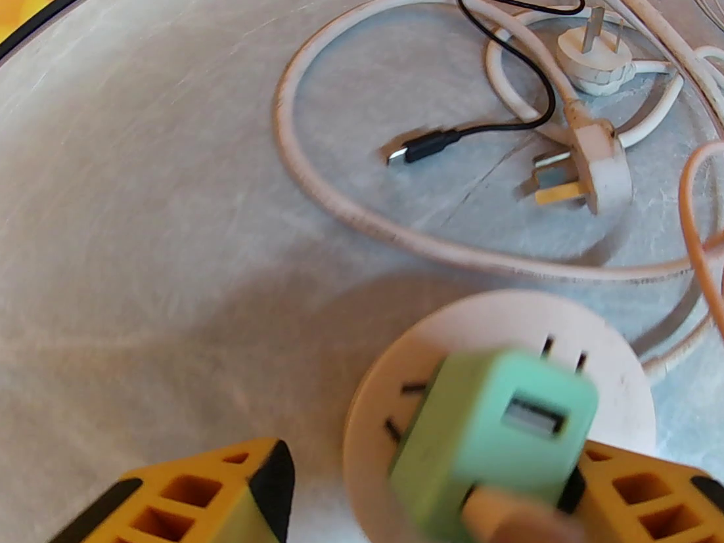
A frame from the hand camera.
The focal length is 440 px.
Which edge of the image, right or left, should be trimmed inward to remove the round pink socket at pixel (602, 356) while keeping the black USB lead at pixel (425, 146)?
right

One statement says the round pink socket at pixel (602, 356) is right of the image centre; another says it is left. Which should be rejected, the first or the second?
the second

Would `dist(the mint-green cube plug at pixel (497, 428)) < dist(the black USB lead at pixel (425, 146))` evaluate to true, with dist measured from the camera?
yes

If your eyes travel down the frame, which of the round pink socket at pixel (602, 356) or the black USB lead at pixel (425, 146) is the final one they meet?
the round pink socket

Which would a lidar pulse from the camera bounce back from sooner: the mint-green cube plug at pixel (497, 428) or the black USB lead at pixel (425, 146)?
the mint-green cube plug

